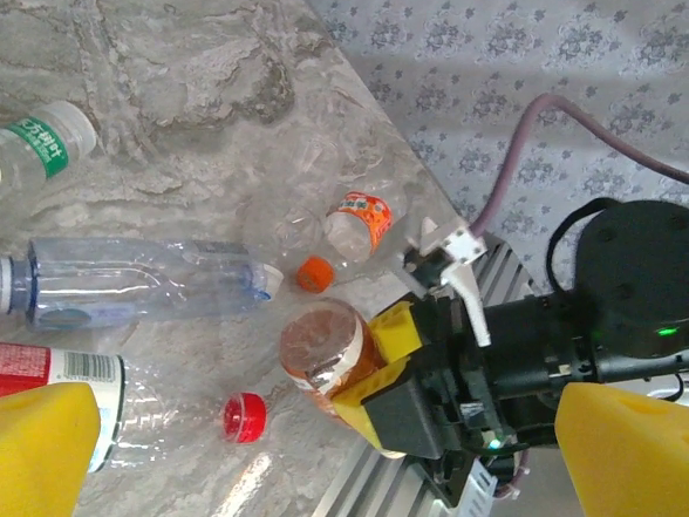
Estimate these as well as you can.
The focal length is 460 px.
Tearing strips off a print of this image starting at its top, which of the orange bottle located at (326, 359) or the orange cap located at (314, 274) is torn away first?
[A] the orange cap [B] the orange bottle
[A] the orange cap
If a conveyor moved the red cap located at (245, 417) sideways until it reached the gripper, would it carry the red cap located at (245, 417) left or right in the camera image?
[A] right [B] left
[A] right
